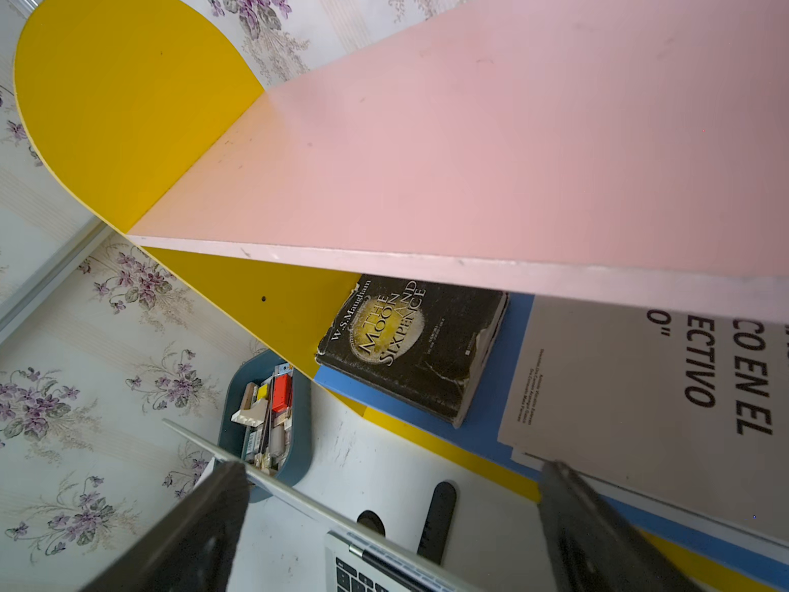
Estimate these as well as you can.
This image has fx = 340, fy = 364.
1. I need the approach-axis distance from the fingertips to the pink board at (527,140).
0.059 m.
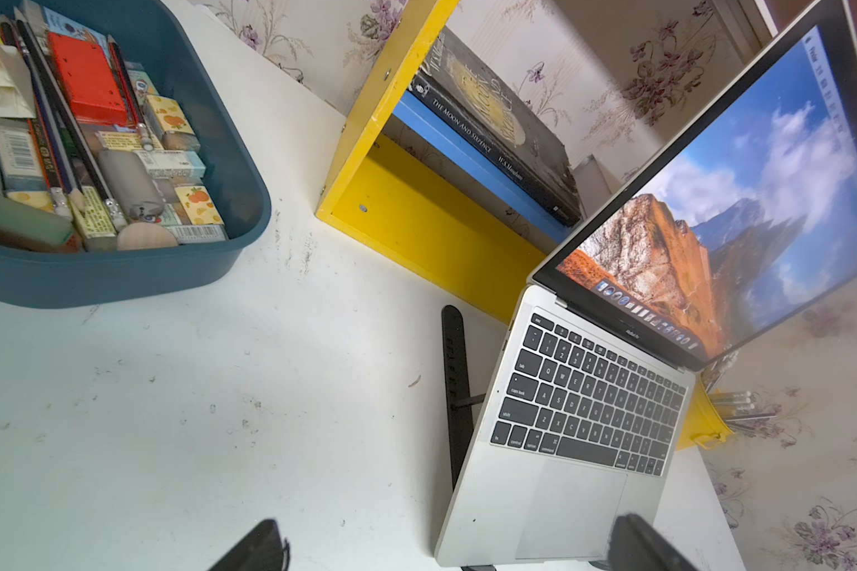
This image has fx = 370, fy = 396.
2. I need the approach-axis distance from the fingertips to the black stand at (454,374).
0.266 m.
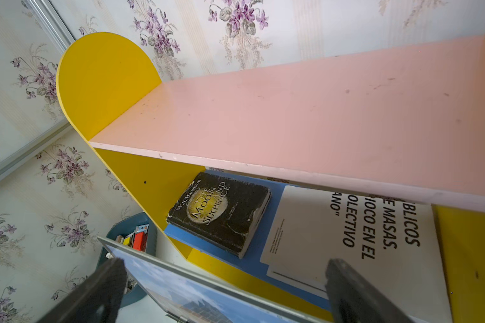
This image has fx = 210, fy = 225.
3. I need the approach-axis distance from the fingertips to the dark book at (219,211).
0.308 m.
